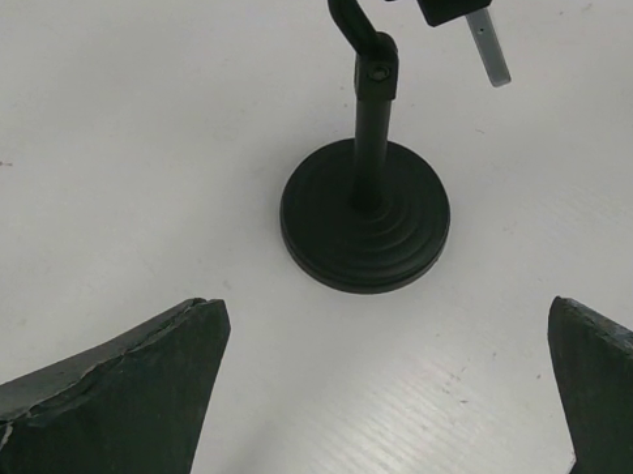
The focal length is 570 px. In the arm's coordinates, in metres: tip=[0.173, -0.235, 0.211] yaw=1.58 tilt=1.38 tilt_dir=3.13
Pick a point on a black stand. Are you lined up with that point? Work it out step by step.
Black stand: pixel (363, 200)
Going straight down, the gripper lands at: (361, 438)
Gap right in the image ≈ -0.003 m
Gap up in the image ≈ 0.137 m
Image right, in the arm's axes = (cos(yaw), sin(yaw)) = (cos(1.58), sin(1.58)) = (-0.009, 1.000)
Image up, in the arm's axes = (-sin(yaw), cos(yaw)) = (-1.000, -0.009)
Move = gap right × image right + gap up × image up = -0.003 × (-0.009, 1.000) + 0.137 × (-1.000, -0.009) = (-0.137, -0.004) m
Goal = tip + move = (0.173, -0.235) + (-0.137, -0.004) = (0.036, -0.239) m
Length of the move = √((-0.137)² + (-0.004)²) = 0.137 m
Lined up (within 0.02 m)? 0.137 ≥ 0.02, so no
